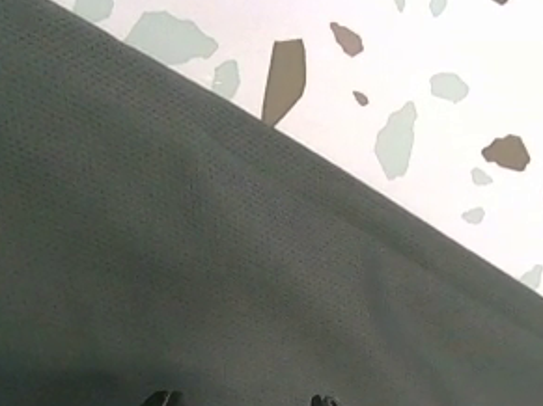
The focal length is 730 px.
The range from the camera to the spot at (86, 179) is 165 mm.
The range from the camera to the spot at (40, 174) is 160 mm.
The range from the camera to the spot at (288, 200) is 188 mm.
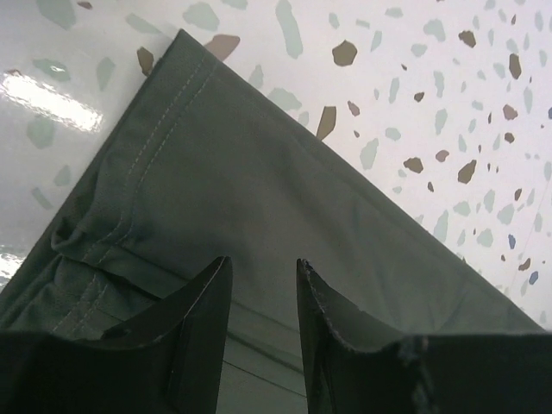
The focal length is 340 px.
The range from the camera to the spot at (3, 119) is 137 mm.
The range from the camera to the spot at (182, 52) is 151 mm.
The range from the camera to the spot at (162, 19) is 159 mm.
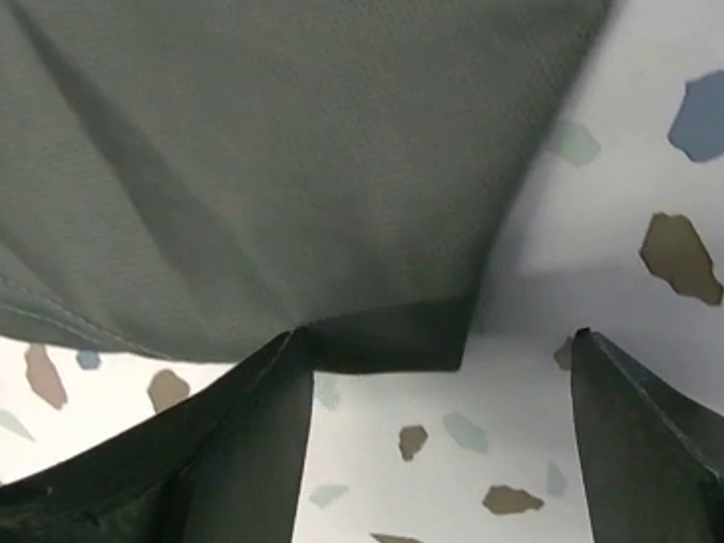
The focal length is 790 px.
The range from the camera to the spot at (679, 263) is 135 mm.
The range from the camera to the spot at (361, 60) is 140 mm.
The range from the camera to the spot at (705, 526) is 71 mm.
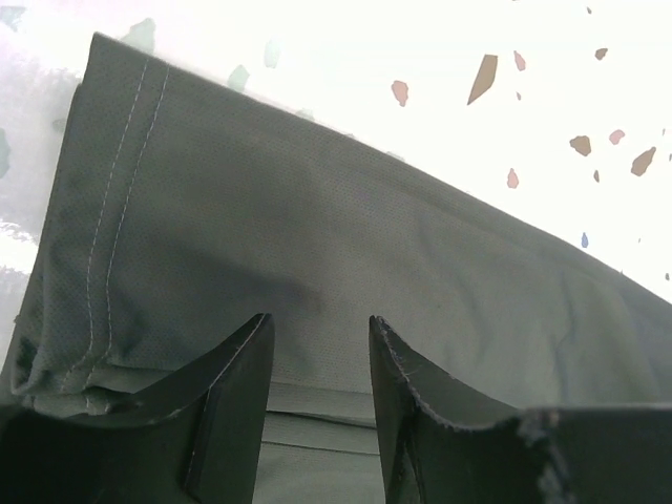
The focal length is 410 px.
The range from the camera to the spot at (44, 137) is 127 mm.
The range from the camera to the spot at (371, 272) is 184 mm.
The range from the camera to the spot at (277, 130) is 151 mm.
